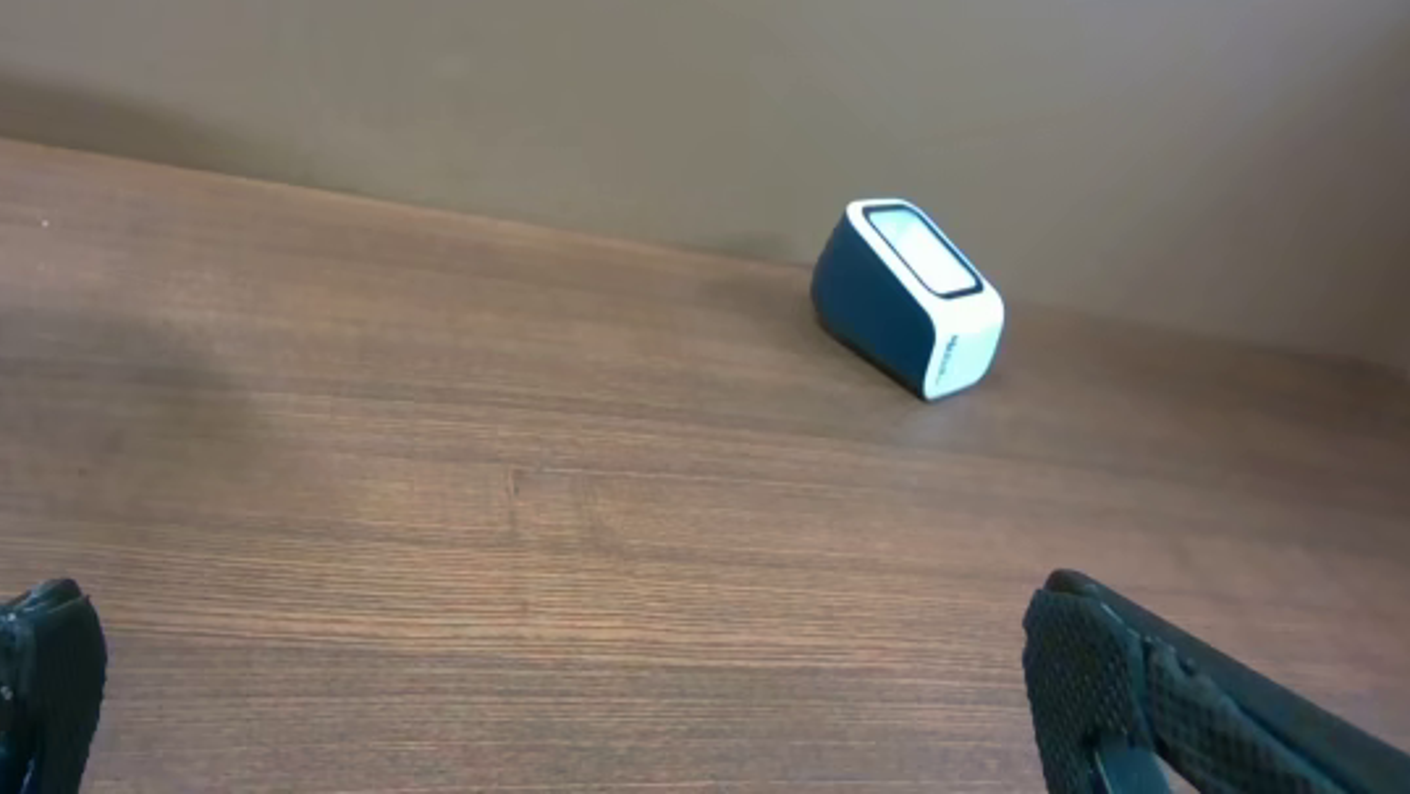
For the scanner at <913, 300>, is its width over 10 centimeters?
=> Yep
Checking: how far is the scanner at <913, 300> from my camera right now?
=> It's roughly 52.7 centimeters from the lens.
